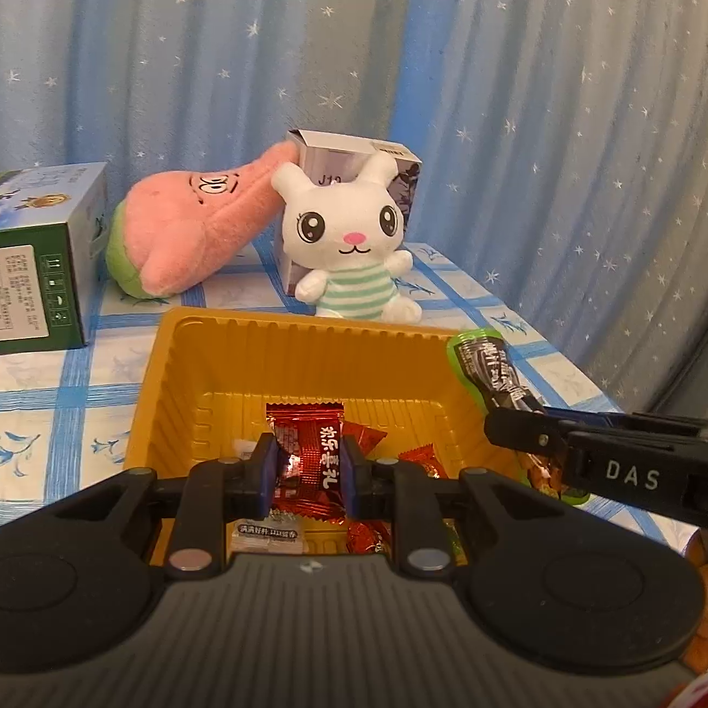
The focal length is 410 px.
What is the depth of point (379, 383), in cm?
34.6
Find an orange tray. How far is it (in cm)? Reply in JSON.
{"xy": [216, 370], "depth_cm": 31.9}
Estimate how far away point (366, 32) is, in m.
0.448
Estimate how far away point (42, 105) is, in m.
0.469
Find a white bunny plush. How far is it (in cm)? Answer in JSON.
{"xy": [343, 230], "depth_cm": 36.3}
